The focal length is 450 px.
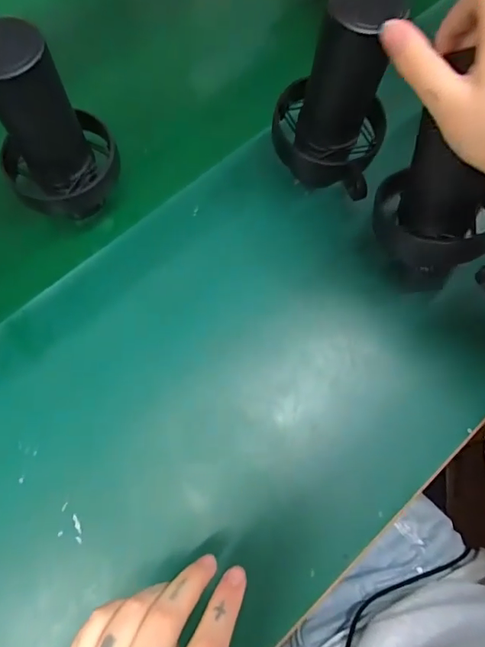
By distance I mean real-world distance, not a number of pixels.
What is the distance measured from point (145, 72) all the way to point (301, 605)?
0.904 meters

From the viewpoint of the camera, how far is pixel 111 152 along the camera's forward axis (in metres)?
0.397

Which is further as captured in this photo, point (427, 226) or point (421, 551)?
point (421, 551)

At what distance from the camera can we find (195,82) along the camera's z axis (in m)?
0.902

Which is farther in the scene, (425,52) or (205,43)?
(205,43)

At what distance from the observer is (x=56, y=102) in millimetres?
341

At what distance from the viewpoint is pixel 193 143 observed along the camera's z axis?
95.9cm

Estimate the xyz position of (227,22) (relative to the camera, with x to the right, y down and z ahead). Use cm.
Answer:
(-2.9, -56.6, 84.8)

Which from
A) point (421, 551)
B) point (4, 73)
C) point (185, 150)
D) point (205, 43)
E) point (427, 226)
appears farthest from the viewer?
point (185, 150)

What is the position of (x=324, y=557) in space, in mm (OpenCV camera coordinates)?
(65, 184, 358)

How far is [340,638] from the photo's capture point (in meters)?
0.371

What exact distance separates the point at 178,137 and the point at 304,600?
0.873 metres

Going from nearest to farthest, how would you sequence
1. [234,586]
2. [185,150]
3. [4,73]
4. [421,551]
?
[234,586], [4,73], [421,551], [185,150]

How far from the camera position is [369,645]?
1.122ft

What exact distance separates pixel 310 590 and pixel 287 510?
0.061 m

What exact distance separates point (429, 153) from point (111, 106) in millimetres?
735

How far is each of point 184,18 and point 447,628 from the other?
37.96 inches

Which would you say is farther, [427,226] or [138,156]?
[138,156]

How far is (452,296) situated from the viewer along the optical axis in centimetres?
41.3

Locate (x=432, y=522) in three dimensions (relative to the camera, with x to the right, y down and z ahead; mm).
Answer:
(188, 196, 453)

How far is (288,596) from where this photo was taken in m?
0.347

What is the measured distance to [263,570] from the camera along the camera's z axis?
14.06 inches

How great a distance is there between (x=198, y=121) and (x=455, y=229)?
719 millimetres
